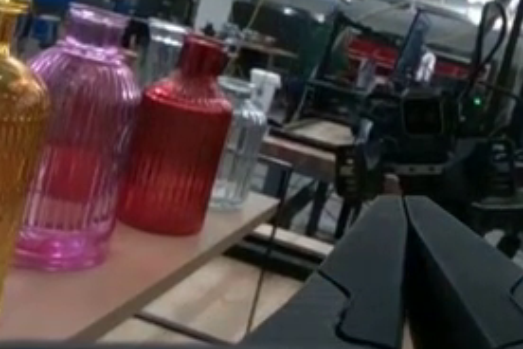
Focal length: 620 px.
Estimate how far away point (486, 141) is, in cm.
63.0
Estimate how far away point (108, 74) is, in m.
0.30
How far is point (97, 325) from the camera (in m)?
0.27
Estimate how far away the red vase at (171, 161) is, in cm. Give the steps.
Real size: about 12.7 cm
Edge pixels: (152, 232), (205, 39)
Apparent size = sqrt((205 - 152)^2 + (232 - 39)^2) = 200 px
Distance from the camera = focal length * real size / apparent size = 620 * 12.7 / 200 = 39.4 cm
